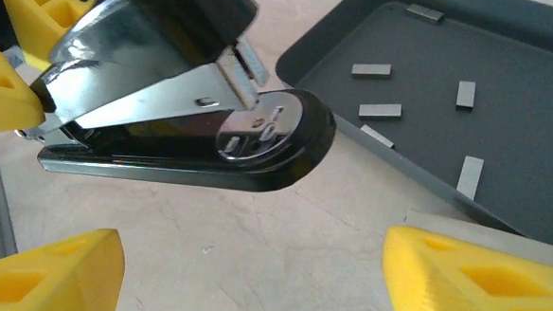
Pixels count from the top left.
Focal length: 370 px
Q1. Nearest to the fingers out of the dark grey tray at pixel (490, 40) and the strip at pixel (473, 165)?
A1. the strip

